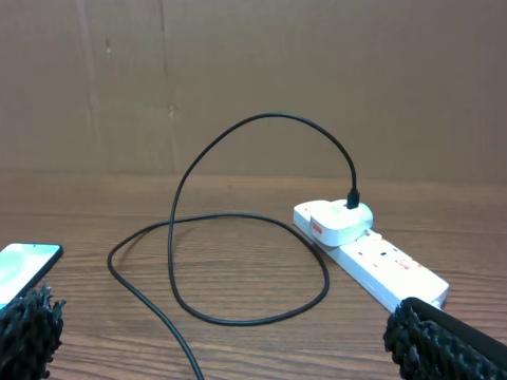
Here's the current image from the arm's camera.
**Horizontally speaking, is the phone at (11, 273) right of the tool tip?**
No

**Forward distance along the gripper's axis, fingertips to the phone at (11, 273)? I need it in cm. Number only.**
23.3

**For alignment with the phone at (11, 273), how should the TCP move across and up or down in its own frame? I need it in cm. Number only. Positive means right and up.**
-24.9, -17.3

